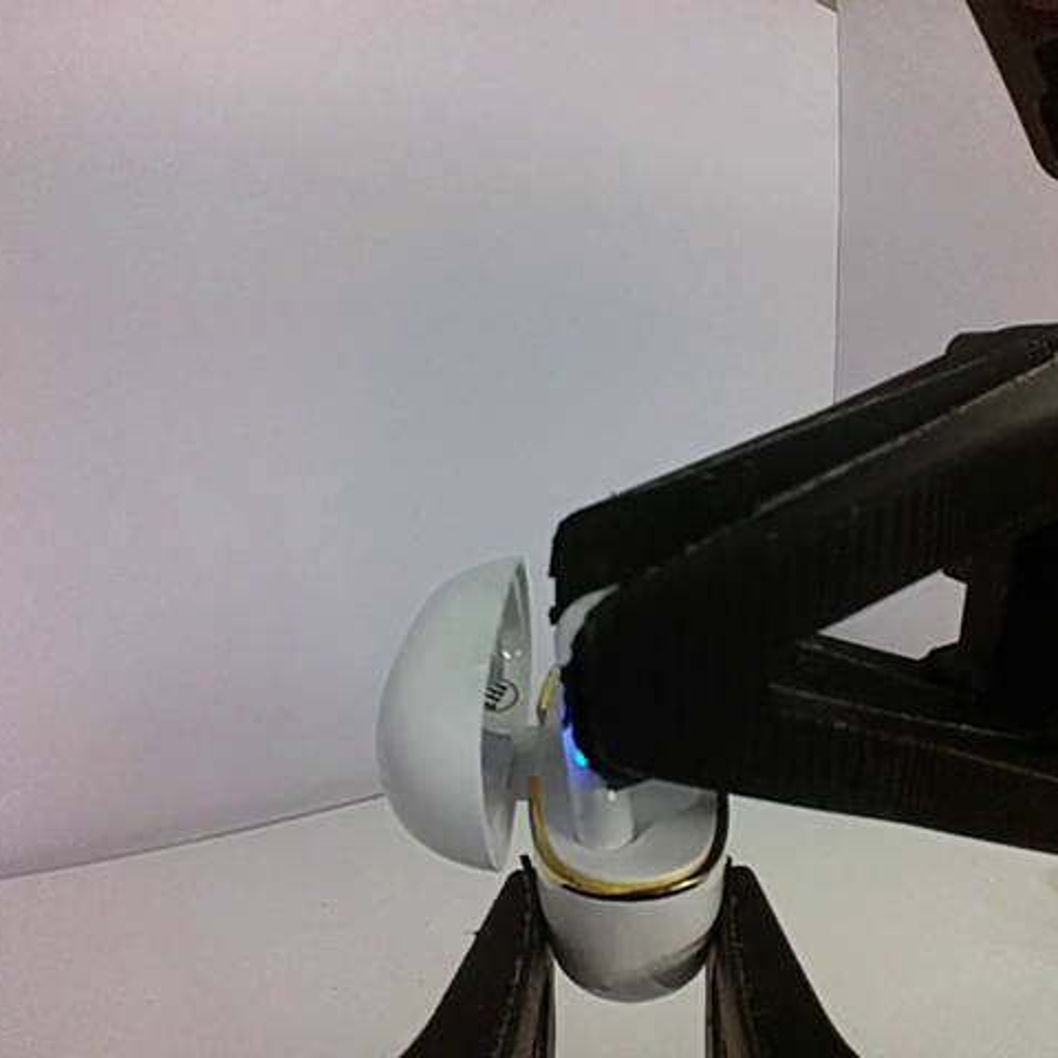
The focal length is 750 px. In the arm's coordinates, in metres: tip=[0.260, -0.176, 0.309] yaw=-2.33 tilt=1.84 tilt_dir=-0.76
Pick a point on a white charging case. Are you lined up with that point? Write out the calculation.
White charging case: pixel (611, 929)
Where the gripper would land, going straight down: (631, 904)
Error right in the picture ≈ -0.003 m
Error up in the picture ≈ -0.019 m
Picture right, in the arm's axes = (cos(yaw), sin(yaw)) = (cos(-2.33), sin(-2.33)) = (-0.688, -0.725)
Picture up, in the arm's axes = (-sin(yaw), cos(yaw)) = (0.725, -0.688)
Move = error right · picture right + error up · picture up = -0.003 · (-0.688, -0.725) + (-0.019) · (0.725, -0.688) = (-0.012, 0.015) m
New position = tip + move = (0.260, -0.176) + (-0.012, 0.015) = (0.248, -0.161) m
Distance to move = √((-0.012)² + 0.015²) = 0.019 m
Lined up (within 0.02 m)? 0.019 < 0.02, so yes
